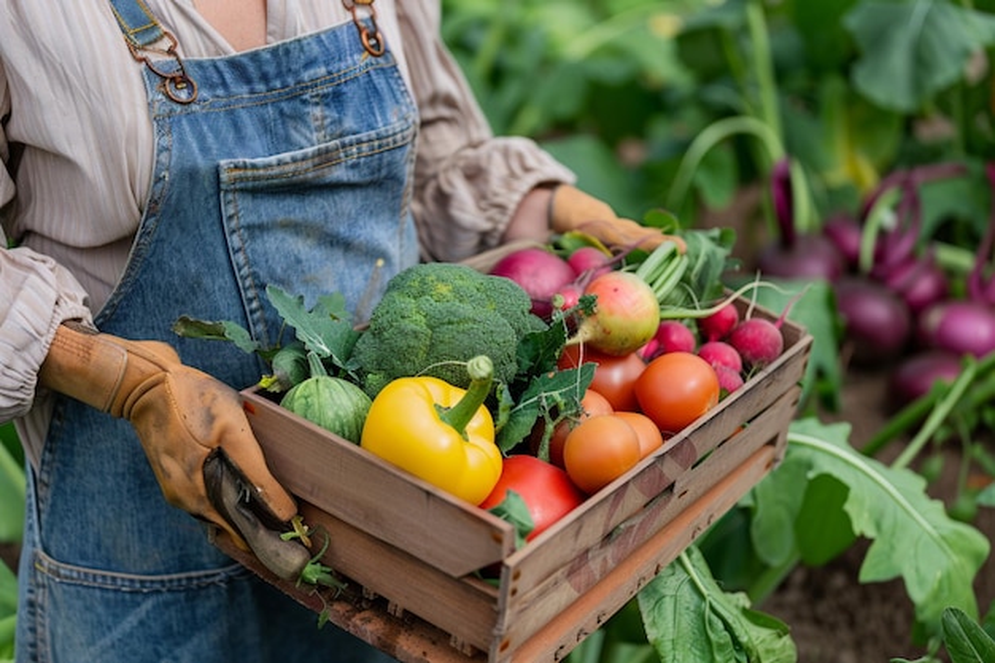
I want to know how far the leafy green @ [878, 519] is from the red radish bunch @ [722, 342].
They're about 30.6 cm apart.
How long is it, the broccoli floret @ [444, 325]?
I make the broccoli floret @ [444, 325] about 12.6 cm.
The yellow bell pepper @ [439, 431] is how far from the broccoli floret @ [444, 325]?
The distance is about 11.7 cm.
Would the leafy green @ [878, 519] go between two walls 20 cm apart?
Yep
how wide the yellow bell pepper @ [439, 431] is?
About 9.2 cm across.
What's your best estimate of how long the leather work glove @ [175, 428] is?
Around 22.8 cm, longest side.
